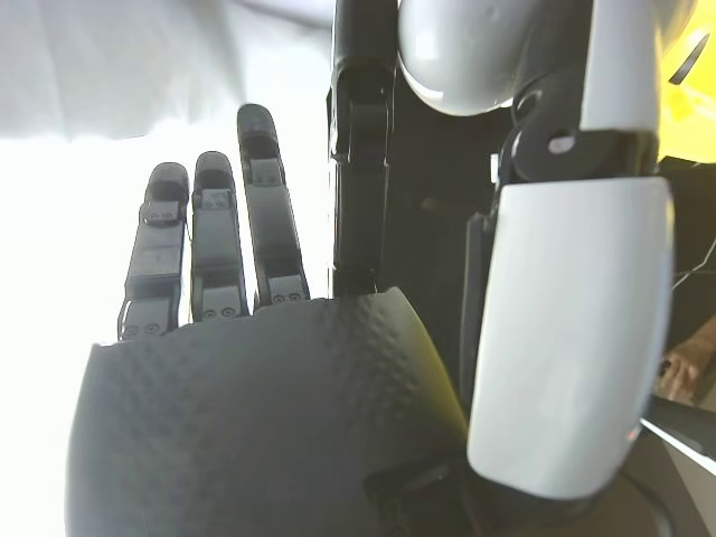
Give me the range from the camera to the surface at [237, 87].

Approximately 34.9 cm.

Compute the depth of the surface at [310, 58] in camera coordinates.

Approximately 38.4 cm.

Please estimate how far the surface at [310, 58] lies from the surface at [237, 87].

Approximately 9.2 cm.

